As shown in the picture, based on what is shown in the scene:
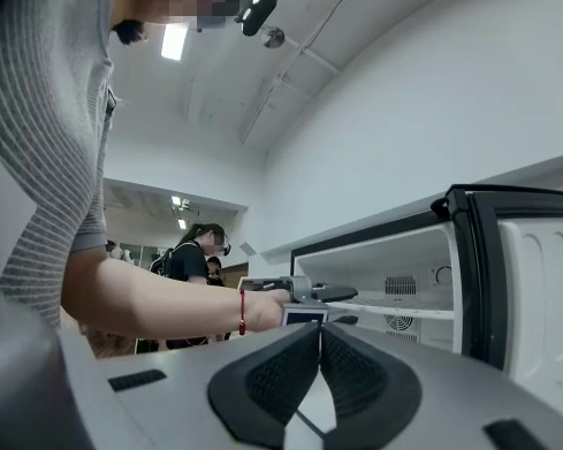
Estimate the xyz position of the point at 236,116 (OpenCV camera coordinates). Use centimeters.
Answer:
(-71.9, -161.4, 245.5)

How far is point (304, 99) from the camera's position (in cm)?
188.6

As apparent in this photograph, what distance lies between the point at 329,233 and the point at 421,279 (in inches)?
35.87

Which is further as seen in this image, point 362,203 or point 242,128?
point 242,128

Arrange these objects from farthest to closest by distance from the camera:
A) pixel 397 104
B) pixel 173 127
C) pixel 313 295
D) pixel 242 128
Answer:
pixel 242 128 > pixel 173 127 > pixel 397 104 > pixel 313 295

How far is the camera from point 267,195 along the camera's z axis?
8.039 feet

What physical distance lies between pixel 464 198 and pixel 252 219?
2466mm

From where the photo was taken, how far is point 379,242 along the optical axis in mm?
240

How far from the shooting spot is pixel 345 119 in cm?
121.3

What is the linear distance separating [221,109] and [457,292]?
3.026 m

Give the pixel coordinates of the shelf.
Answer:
(408, 310)

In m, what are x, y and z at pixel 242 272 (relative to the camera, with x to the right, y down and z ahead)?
(-0.736, 0.856, 3.173)

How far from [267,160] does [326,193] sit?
1783 millimetres

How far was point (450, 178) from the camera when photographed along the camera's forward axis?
0.504 metres

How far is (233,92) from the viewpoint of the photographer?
2052mm

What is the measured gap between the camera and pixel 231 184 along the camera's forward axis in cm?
251.3

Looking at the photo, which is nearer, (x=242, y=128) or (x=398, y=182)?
(x=398, y=182)

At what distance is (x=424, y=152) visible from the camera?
625mm
